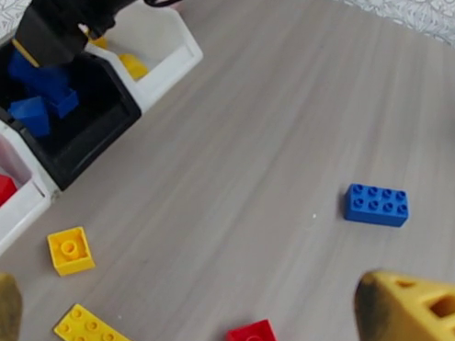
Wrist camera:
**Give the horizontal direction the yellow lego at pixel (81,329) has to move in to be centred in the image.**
Right.

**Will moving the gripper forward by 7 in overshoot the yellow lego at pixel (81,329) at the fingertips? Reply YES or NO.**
YES.

